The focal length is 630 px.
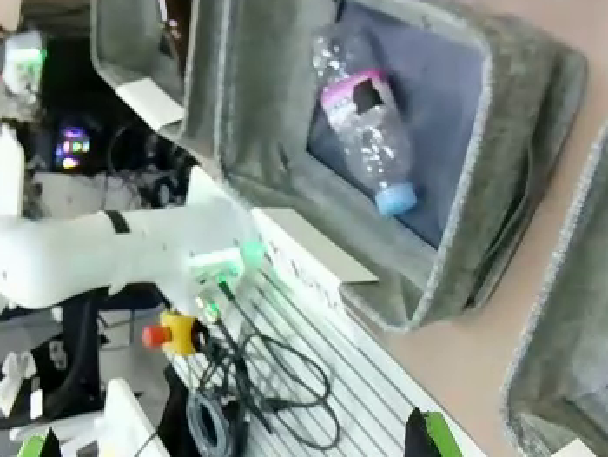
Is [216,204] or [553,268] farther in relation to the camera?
[216,204]

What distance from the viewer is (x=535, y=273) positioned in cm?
44.7

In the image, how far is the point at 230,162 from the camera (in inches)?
24.05

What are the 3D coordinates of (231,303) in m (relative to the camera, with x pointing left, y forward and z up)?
(0.113, 0.993, -0.117)

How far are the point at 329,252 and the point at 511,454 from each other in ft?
0.737

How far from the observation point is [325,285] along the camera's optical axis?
1.719 ft

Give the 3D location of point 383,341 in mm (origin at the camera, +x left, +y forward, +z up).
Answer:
(-74, 576, -102)

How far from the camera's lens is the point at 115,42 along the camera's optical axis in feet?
2.730

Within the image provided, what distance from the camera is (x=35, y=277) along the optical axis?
31.09 inches

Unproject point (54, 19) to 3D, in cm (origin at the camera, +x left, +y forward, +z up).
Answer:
(81.1, 194.3, 71.9)

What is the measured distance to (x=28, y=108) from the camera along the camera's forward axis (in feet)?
6.747

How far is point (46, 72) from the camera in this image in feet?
5.935

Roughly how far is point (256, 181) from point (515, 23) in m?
0.300

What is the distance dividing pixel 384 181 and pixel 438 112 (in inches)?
2.84

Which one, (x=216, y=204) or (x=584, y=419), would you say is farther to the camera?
(x=216, y=204)

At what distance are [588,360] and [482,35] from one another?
0.221 m

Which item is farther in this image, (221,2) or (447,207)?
(221,2)

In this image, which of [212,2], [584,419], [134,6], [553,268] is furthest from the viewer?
[134,6]

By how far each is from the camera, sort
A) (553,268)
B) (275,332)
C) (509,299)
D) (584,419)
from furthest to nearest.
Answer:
1. (275,332)
2. (509,299)
3. (584,419)
4. (553,268)

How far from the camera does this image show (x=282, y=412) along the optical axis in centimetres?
94.1

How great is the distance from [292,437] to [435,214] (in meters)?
0.540

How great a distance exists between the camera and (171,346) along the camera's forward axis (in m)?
1.124

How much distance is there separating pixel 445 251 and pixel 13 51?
175.6cm
